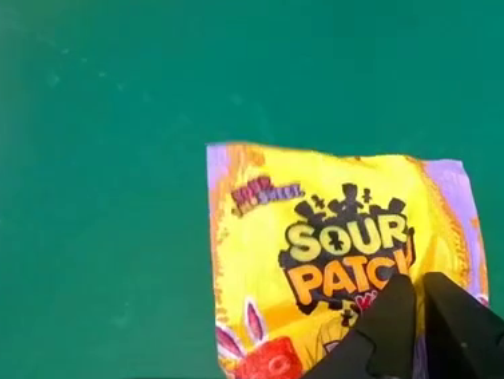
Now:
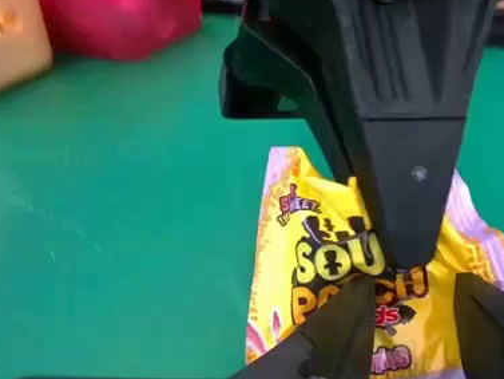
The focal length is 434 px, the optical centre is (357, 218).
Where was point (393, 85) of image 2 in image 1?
moved
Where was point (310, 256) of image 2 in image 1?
moved
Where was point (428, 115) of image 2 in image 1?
moved
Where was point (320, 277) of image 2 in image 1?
moved
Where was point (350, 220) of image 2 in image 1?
moved
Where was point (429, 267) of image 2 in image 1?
moved
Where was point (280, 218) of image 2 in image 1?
moved
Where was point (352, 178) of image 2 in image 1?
moved
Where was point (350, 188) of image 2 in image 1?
moved
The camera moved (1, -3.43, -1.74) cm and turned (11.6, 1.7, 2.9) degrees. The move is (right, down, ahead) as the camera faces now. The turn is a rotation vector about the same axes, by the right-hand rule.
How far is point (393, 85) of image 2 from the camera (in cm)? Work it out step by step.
Same point in image 1: it moved, so can't triangulate
Estimated depth ~ 9.7 cm
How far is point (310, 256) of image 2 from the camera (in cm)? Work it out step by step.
Same point in image 1: it moved, so can't triangulate
Estimated depth ~ 10.7 cm
